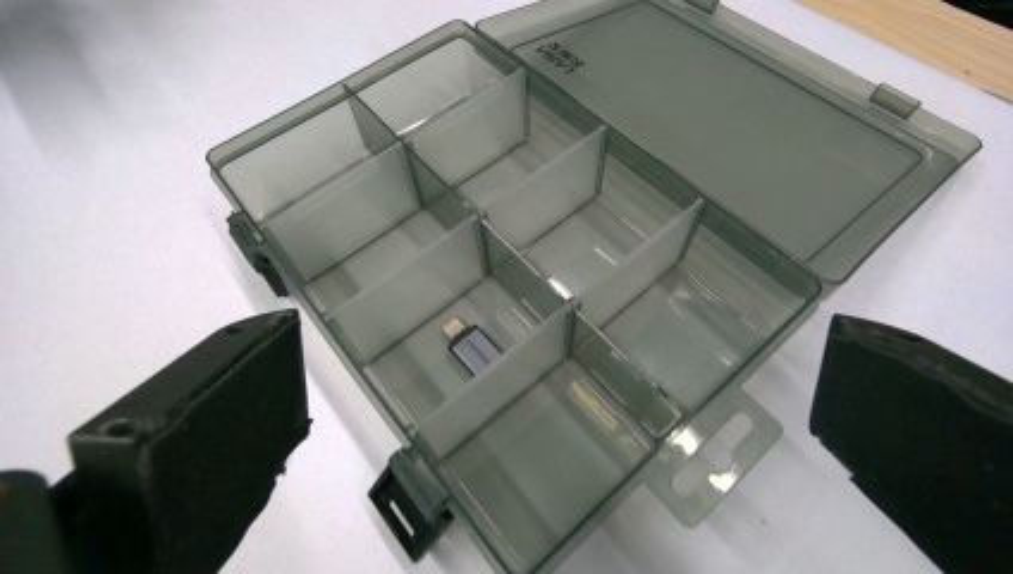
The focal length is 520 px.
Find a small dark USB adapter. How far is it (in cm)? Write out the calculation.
Position in the image: (474, 347)
Opposite edges: (454, 356), (483, 331)
Span in pixels = √((483 − 454)² + (356 − 331)²) = 38 px
Physical span ≈ 1.5 cm
Depth = focal length × physical span / span in pixels = 520 × 1.5 / 38 = 20.5 cm
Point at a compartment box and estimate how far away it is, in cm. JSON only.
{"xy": [400, 194], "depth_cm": 22.2}
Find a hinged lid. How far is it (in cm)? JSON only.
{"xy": [811, 149], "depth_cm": 23.7}
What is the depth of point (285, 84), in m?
0.293
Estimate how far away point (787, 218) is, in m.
0.220
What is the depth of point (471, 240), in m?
0.191
